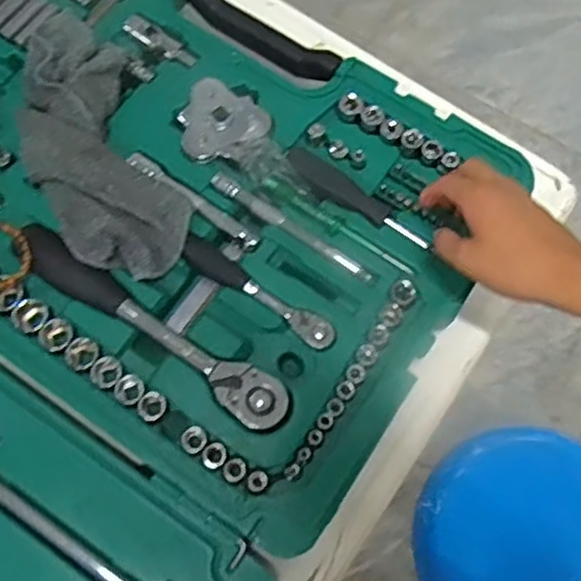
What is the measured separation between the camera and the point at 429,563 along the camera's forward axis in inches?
32.89

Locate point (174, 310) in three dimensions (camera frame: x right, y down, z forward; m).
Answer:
(-0.091, 0.015, 0.526)

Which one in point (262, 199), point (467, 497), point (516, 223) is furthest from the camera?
point (467, 497)

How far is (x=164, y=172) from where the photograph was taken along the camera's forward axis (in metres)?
0.548

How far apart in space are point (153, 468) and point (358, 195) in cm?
26.6

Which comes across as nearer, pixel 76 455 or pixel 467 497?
pixel 76 455

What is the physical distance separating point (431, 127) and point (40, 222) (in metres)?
0.329

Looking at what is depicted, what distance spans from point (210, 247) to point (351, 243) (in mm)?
111

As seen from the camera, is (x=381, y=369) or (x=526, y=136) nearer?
(x=381, y=369)

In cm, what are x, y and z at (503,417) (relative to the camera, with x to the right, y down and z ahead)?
(41.0, 24.5, 130.4)

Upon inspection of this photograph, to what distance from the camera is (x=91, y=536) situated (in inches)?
18.08

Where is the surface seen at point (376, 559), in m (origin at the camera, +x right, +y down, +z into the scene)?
(0.149, 0.465, 1.171)

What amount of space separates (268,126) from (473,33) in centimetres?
125.0

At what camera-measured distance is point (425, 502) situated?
0.857m

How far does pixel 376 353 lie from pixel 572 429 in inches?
37.23

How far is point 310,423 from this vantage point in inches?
19.32

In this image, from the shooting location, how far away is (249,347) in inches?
20.13

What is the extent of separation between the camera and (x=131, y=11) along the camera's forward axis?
0.596 m

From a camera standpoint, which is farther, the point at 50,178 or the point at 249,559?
the point at 50,178

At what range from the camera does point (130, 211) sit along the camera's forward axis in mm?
518

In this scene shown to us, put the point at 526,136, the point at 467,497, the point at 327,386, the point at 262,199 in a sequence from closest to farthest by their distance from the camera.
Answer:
1. the point at 327,386
2. the point at 262,199
3. the point at 467,497
4. the point at 526,136

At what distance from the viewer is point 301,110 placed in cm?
57.1

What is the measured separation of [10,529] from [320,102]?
1.333 feet
